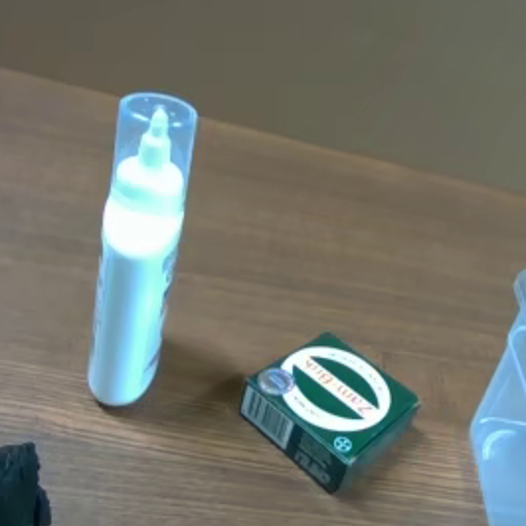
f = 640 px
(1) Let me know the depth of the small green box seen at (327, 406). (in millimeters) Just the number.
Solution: 298
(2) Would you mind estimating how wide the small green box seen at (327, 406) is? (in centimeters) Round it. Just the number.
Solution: 7
